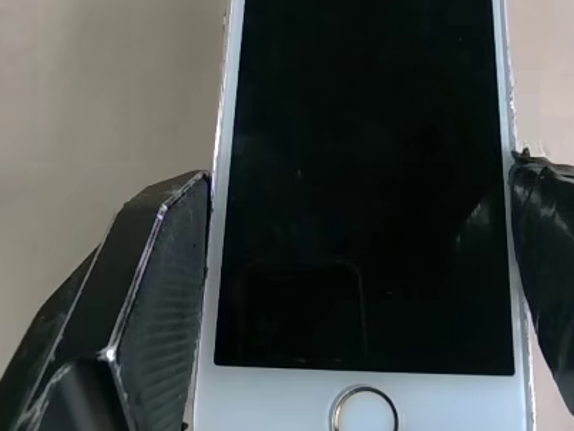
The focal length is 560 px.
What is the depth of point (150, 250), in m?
0.069
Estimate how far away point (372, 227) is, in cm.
9.9
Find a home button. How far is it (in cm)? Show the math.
Location: (363, 420)
Endpoints: (331, 423), (398, 423)
Apparent size = 398 - 331 = 67 px
Physical size ≈ 1.1 cm
Depth = focal length * physical size / apparent size = 560 * 1.1 / 67 = 9.2 cm
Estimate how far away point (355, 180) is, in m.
0.101
